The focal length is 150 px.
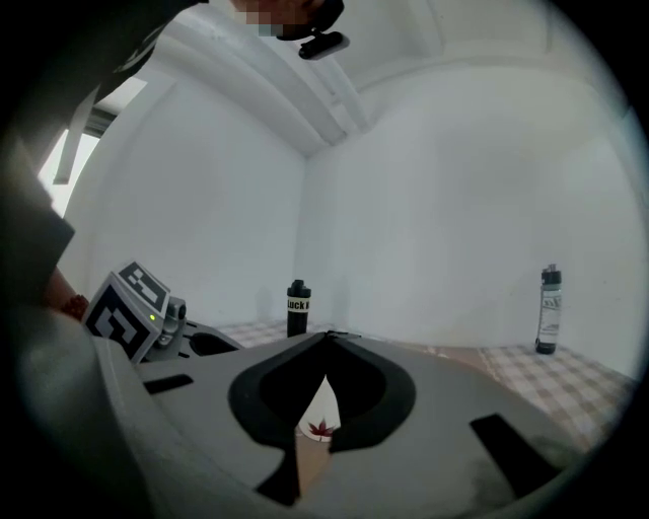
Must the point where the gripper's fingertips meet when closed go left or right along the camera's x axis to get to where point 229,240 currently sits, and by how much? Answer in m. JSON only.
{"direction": "left", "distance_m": 0.413}

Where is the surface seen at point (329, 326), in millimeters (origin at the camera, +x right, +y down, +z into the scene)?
(18, 313, 638)

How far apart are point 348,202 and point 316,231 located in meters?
0.230

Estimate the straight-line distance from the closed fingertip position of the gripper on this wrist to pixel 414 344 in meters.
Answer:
0.537

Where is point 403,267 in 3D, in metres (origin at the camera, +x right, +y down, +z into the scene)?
(0.296, 0.041, 0.541)

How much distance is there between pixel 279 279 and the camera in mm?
806

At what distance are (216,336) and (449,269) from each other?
2.106 ft

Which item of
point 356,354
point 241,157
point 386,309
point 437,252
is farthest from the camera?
point 241,157

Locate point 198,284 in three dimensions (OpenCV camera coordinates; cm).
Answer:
(-49.8, 11.0, 49.3)

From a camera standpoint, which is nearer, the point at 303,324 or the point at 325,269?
the point at 303,324

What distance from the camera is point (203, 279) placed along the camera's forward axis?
51.1 cm

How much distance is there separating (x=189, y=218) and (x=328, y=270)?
648mm

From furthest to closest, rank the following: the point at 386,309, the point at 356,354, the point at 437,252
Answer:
the point at 386,309, the point at 437,252, the point at 356,354

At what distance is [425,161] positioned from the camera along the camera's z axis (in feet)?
1.731

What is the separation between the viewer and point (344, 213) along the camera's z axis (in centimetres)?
73.8

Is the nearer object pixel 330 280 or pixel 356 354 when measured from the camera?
pixel 356 354

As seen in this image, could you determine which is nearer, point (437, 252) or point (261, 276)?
point (437, 252)

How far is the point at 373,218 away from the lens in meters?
0.642

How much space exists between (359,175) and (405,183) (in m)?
0.243

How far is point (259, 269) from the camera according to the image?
716 mm

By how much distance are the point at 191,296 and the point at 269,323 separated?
35.2cm

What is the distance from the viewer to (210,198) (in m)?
0.537

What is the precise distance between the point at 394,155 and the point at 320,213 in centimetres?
48.3

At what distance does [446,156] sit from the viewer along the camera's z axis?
1.552 feet

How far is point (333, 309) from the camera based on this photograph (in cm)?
69.1

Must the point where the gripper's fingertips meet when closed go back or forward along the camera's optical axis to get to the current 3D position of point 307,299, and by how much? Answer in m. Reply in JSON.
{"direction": "forward", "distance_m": 0.413}

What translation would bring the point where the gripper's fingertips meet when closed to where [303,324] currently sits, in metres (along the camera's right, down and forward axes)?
(-0.068, 0.190, 0.403)
